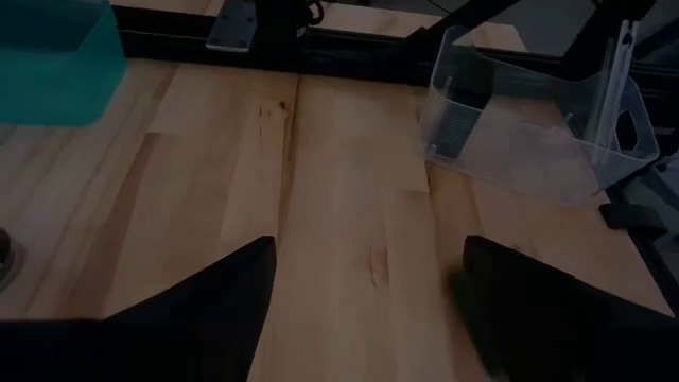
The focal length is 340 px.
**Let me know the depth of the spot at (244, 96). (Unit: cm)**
Roughly 38.4 cm from the viewpoint.

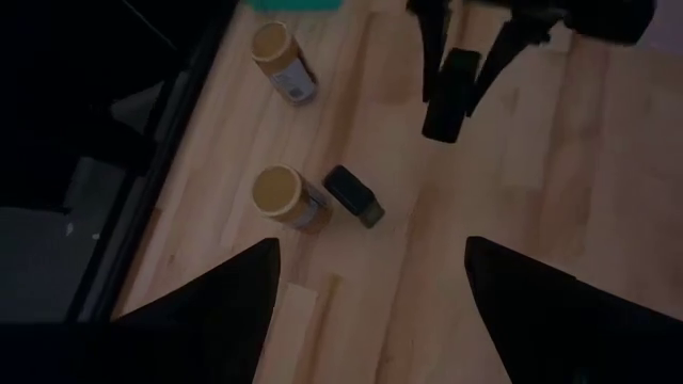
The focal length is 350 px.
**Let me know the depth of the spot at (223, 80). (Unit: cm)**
Roughly 57.0 cm from the viewpoint.

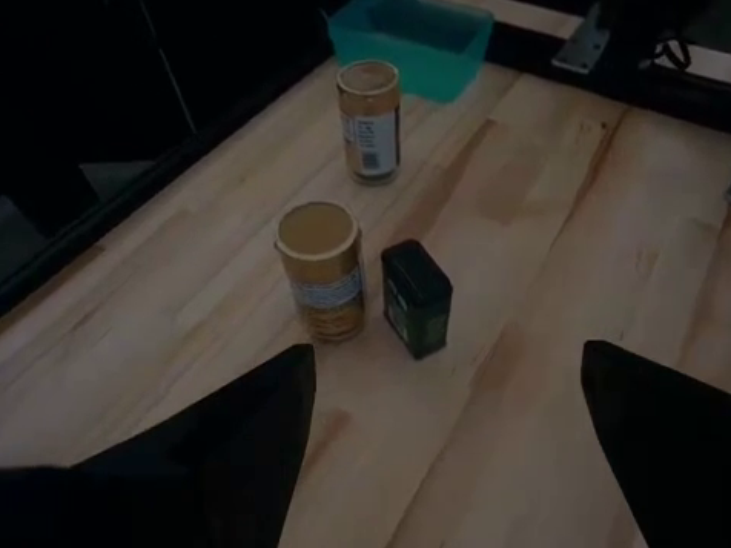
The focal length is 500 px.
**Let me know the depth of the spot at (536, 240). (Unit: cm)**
Roughly 47.4 cm from the viewpoint.

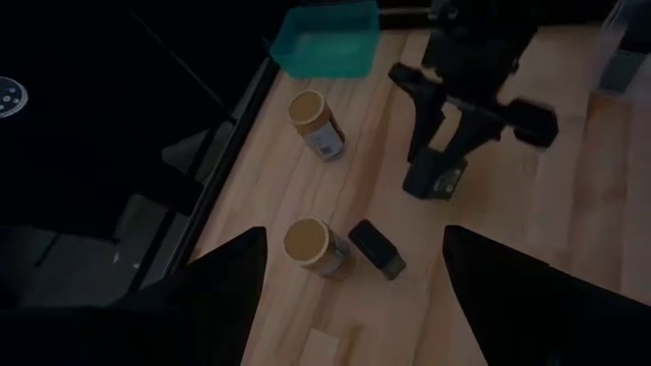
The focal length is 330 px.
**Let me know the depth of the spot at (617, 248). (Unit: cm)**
Roughly 36.4 cm from the viewpoint.

